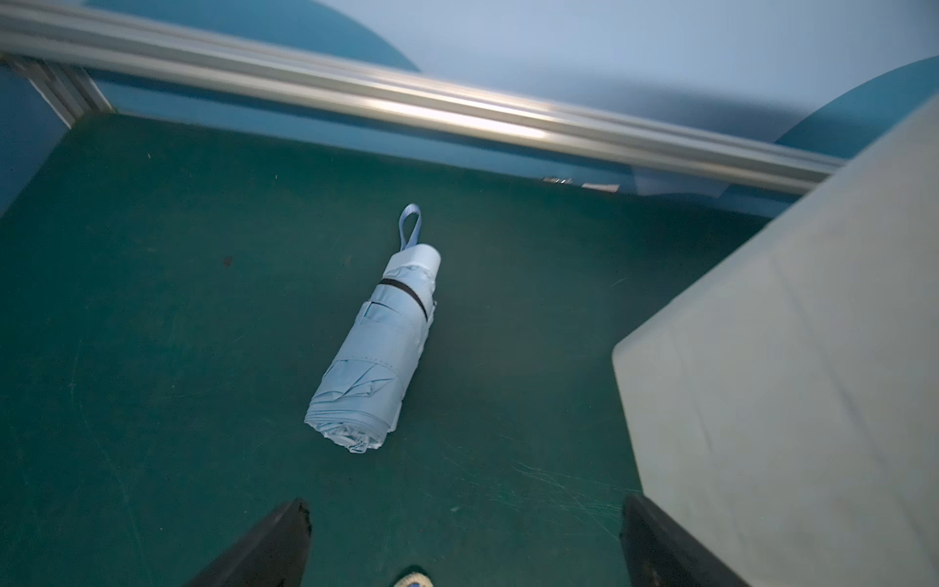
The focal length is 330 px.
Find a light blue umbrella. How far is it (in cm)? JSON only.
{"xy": [353, 412], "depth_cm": 20.3}
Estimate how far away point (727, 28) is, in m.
0.302
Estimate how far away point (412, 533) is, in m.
0.224
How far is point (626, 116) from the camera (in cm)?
35.2
